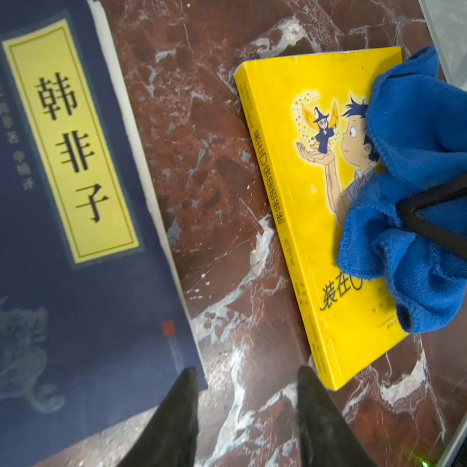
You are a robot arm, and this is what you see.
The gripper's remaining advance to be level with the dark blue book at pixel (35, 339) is 26 mm.
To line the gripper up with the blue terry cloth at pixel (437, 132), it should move 160 mm to the right and 59 mm up.
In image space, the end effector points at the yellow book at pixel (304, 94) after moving up.
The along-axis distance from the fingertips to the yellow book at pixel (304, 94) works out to 144 mm.
